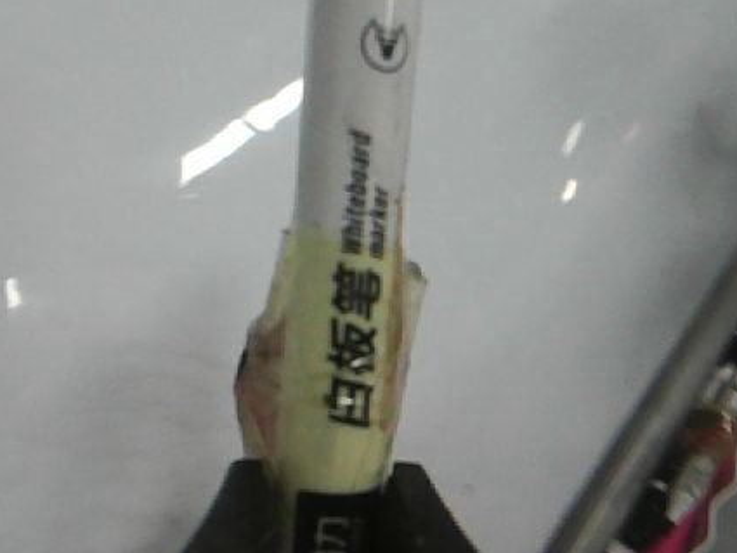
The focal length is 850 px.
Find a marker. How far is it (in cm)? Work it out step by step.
Position in the image: (321, 377)
Endpoints: (268, 305), (412, 326)
Apparent size = sqrt((412 - 268)^2 + (326 - 305)^2) = 146 px
Physical size: about 2.0 cm
Distance = focal length * physical size / apparent size = 850 * 2.0 / 146 = 11.6 cm
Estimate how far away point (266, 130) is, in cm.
20.5
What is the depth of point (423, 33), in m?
0.240
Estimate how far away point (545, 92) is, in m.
0.270
